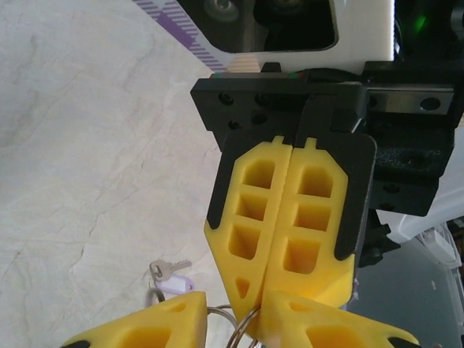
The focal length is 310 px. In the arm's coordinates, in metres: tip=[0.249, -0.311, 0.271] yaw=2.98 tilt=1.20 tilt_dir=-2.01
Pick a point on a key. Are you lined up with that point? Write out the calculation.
Key: pixel (162, 268)
Spot straight below the gripper: (238, 307)
Gap right in the image ≈ 0.068 m (measured in the arm's xy plane; from this camera angle, the point appears left of the landing spot)
Gap up in the image ≈ 0.116 m
Image right, in the arm's axes = (cos(yaw), sin(yaw)) = (cos(2.98), sin(2.98)) = (-0.987, 0.161)
Image up, in the arm's axes = (-sin(yaw), cos(yaw)) = (-0.161, -0.987)
Move = gap right · image right + gap up · image up = 0.068 · (-0.987, 0.161) + 0.116 · (-0.161, -0.987) = (-0.086, -0.104) m
New position = tip + move = (0.249, -0.311) + (-0.086, -0.104) = (0.163, -0.415) m
Distance to move = √((-0.086)² + (-0.104)²) = 0.135 m
Lined up (within 0.02 m)? 0.135 ≥ 0.02, so no
